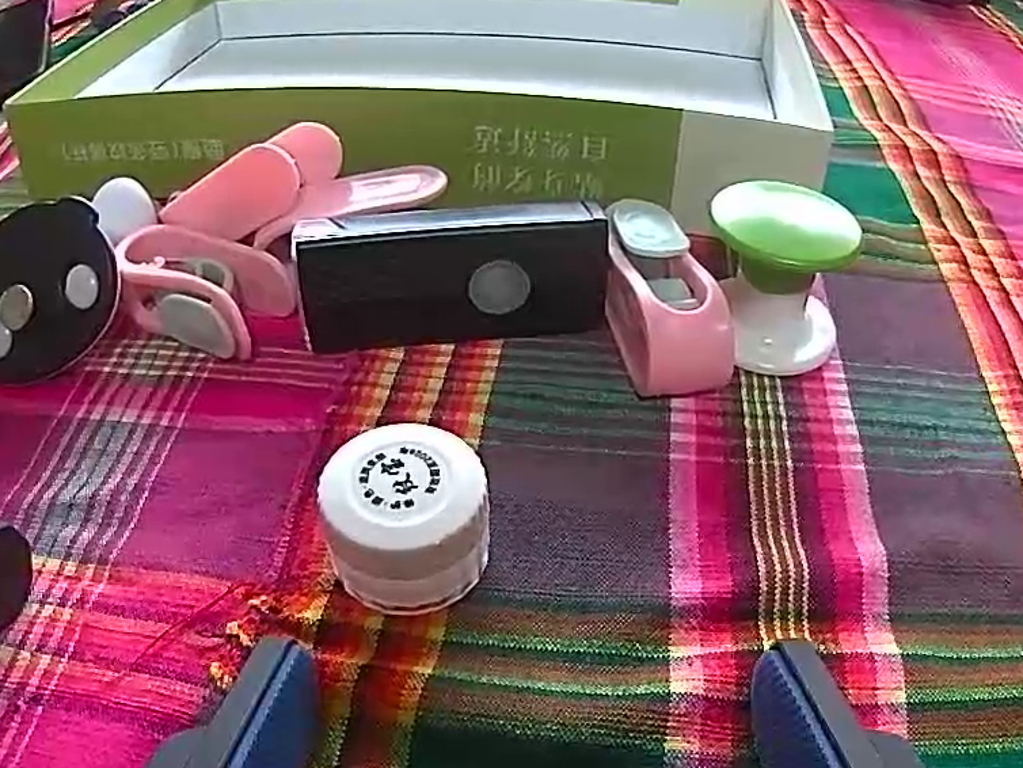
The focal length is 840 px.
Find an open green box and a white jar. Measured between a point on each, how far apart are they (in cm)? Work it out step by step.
Open green box: at (423, 133), depth ≈ 20.0 cm
White jar: at (403, 513), depth ≈ 12.6 cm
Difference across the image ≈ 8.9 cm
Depth difference = 20.0 − 12.6 = 7.4 cm
Total distance = √(difference across the image² + depth difference²) = √(8.9² + 7.4²) = 11.6 cm
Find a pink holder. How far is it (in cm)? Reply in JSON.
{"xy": [669, 310], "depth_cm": 15.7}
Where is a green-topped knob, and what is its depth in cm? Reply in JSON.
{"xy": [784, 269], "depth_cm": 15.6}
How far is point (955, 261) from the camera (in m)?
0.208
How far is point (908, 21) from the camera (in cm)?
38.1
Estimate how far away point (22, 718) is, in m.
0.116
